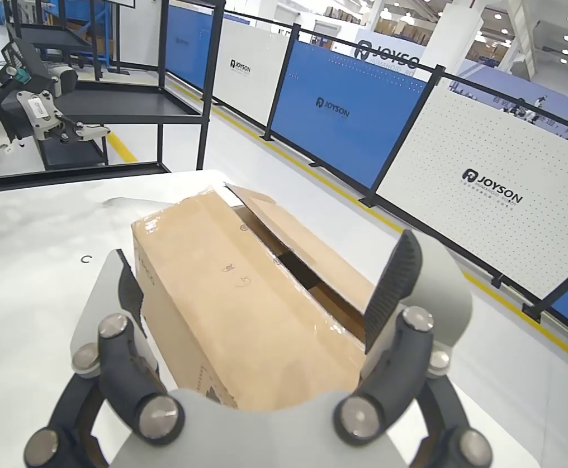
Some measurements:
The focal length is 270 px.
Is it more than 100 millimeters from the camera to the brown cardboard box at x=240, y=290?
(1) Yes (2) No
(1) Yes

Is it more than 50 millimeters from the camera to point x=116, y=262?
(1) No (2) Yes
(2) Yes

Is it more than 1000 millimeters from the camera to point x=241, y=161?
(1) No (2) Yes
(2) Yes

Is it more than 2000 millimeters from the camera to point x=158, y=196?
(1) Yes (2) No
(2) No

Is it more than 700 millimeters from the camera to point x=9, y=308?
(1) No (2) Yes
(1) No

